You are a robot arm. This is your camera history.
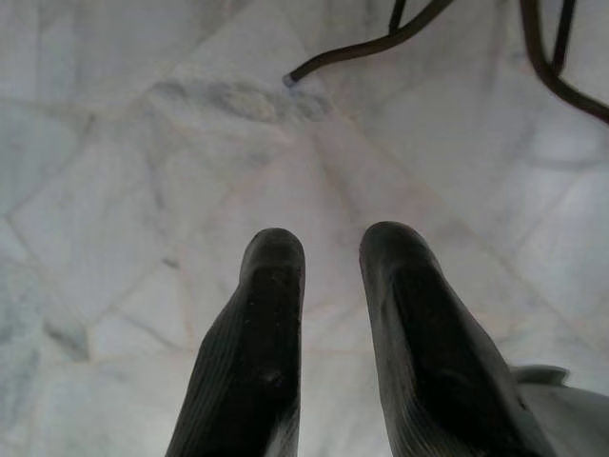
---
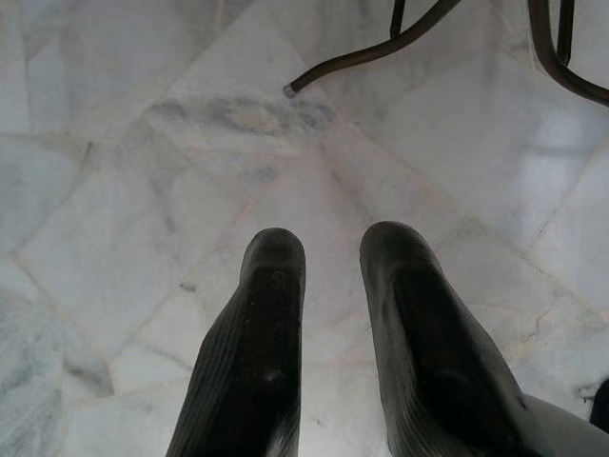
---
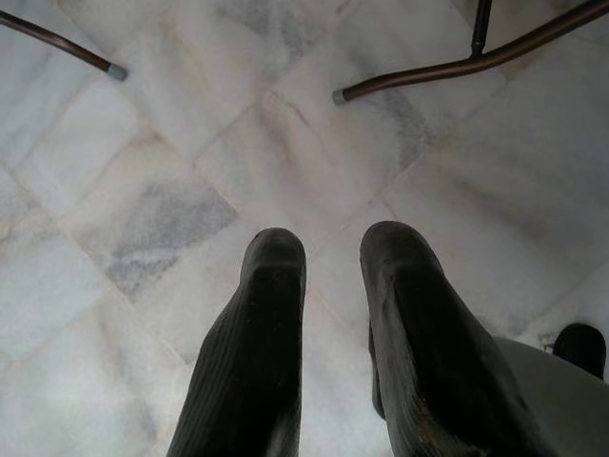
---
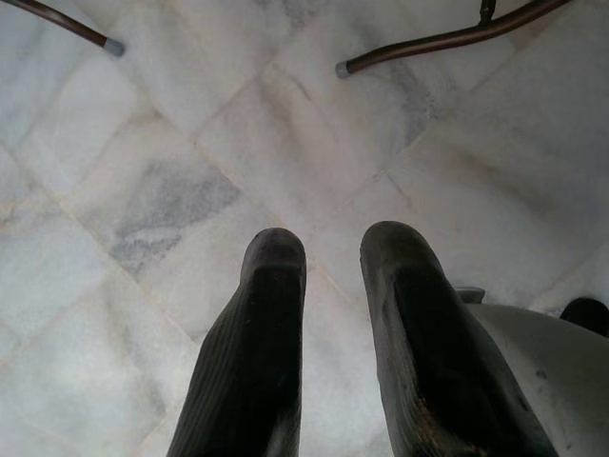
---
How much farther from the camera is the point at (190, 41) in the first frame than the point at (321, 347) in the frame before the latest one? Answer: 8.4 in
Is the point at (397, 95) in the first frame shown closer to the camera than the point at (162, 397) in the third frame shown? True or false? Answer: false
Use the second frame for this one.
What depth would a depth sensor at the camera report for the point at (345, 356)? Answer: 25.5 in
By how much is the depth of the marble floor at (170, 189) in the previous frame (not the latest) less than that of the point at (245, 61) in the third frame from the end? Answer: 4.2 in
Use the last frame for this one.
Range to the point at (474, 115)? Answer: 25.3 in
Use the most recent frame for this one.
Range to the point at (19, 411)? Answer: 27.5 in
